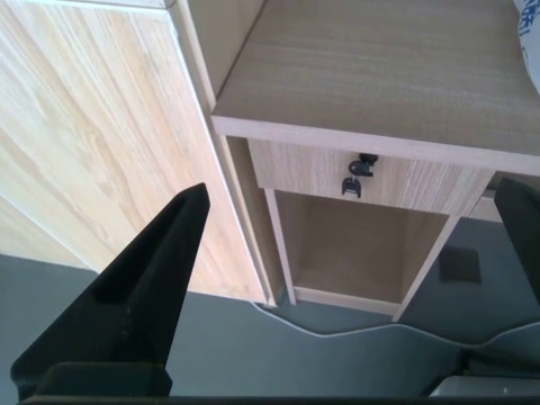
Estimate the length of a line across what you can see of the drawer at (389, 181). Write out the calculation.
Actual span ≈ 26.5 cm
Edges: (255, 164), (480, 193)
Apparent span = √((480 - 255)² + (193 - 164)²) = 227 px
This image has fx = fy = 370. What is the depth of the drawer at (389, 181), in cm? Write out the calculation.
Distance from the camera = focal length · actual span / apparent span = 370 · 26.5 / 227 = 43.2 cm
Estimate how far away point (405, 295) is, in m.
0.760
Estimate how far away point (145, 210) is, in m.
0.591
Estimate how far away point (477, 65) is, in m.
0.418
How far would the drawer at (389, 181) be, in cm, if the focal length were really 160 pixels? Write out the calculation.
Distance from the camera = focal length · actual span / apparent span = 160 · 26.5 / 227 = 18.7 cm
